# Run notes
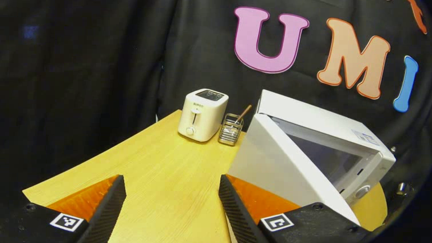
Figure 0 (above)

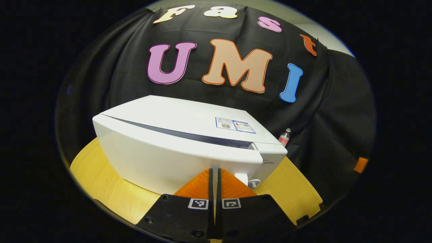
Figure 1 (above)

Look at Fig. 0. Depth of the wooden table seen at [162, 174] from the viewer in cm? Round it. 44 cm.
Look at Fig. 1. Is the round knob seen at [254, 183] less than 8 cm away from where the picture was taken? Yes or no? No.
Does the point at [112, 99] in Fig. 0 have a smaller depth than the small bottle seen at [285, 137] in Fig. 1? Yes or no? No.
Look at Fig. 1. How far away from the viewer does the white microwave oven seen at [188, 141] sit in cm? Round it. 13 cm.
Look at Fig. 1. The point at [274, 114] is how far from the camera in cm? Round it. 58 cm.
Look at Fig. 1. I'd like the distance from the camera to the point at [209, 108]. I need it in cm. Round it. 31 cm.
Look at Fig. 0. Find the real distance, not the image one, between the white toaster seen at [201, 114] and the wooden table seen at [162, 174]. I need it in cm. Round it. 26 cm.
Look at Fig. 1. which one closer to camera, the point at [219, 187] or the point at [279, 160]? The point at [219, 187].
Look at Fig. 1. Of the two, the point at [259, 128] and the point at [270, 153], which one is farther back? The point at [259, 128].
